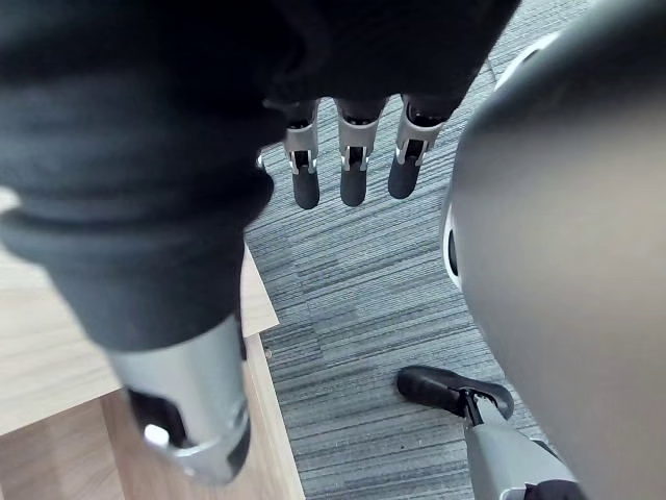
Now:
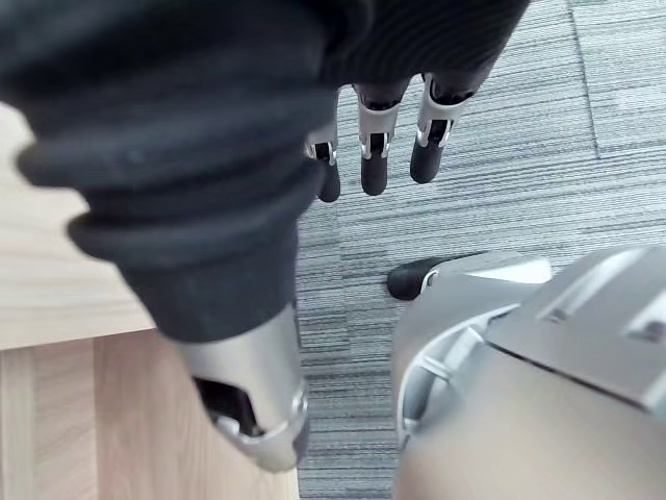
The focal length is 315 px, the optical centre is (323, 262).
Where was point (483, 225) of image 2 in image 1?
[417, 218]
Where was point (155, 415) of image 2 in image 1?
hidden
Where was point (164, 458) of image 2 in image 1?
[179, 485]
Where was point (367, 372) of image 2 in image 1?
[342, 374]
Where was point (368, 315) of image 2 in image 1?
[332, 322]
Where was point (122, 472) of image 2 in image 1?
out of view
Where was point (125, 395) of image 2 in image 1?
[135, 437]
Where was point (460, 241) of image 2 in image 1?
[399, 237]
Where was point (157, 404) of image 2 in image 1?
hidden
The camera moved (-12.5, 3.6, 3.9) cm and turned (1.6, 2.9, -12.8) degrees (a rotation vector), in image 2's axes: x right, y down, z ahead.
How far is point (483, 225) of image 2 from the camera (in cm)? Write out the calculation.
Same point in image 1: (417, 218)
Lens distortion: small
Corrected for the turn = (417, 218) rotated by (-1.6, -2.9, 12.8) degrees = (406, 247)
Parallax in x = 406 - 483 = -77 px
Pixels from centre = 406 - 323 = 83 px
Depth = (focal length * move right - pixels from centre * move ahead) / parallax = (315 * (-12.5) - 83 * 3.9) / (-77) = (-3937.5 - 323.7) / (-77) = -4261.2 / (-77) = 55.3 cm
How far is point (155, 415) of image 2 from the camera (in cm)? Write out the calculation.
Same point in image 1: hidden, so can't triangulate
Depth ≈ 54.8 cm
